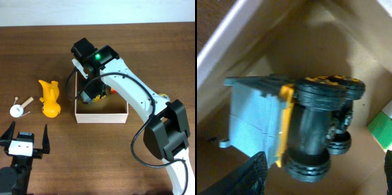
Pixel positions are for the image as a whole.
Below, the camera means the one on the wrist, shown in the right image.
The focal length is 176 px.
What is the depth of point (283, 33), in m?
0.164
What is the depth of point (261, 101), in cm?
9.6
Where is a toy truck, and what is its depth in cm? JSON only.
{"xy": [296, 127], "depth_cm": 10.7}
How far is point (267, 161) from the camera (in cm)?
10.0
